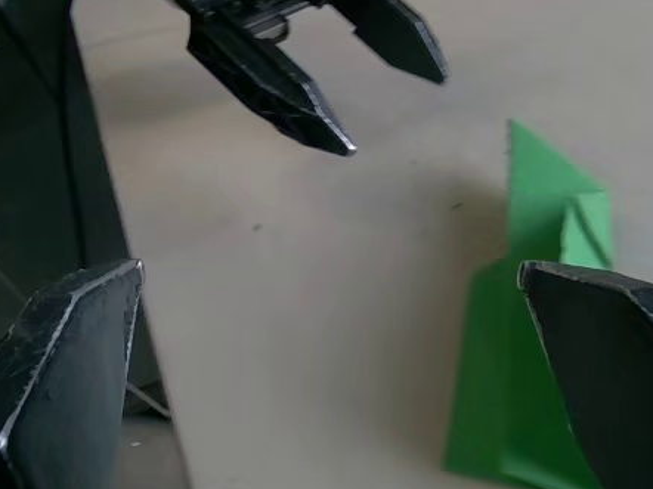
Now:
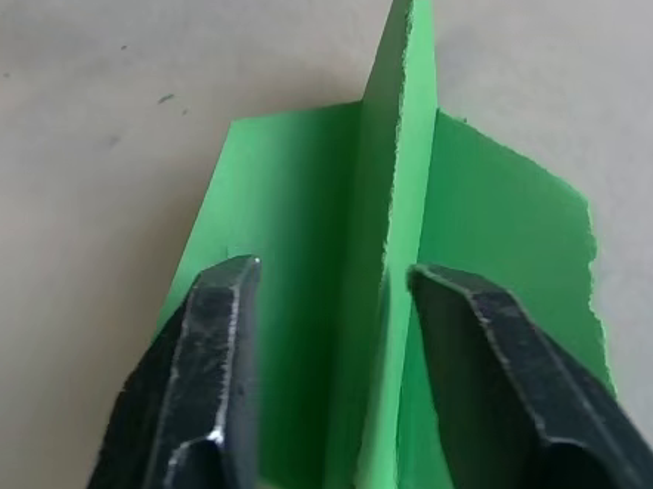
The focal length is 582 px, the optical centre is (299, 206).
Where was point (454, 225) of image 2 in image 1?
out of view
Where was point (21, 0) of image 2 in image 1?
hidden
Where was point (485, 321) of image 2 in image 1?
on the gripper
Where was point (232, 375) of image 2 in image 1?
on the gripper
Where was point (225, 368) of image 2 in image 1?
on the gripper
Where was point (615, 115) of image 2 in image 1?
out of view
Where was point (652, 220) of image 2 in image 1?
out of view
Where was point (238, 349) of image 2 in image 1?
on the gripper
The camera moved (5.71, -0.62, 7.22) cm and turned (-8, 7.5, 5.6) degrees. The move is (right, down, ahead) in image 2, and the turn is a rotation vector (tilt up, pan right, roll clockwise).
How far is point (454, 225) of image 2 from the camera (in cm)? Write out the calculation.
Same point in image 1: out of view, so can't triangulate
Depth by eye ≈ 13.2 cm
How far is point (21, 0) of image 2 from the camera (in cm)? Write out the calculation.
Same point in image 1: hidden, so can't triangulate
Depth by eye ≈ 20.2 cm
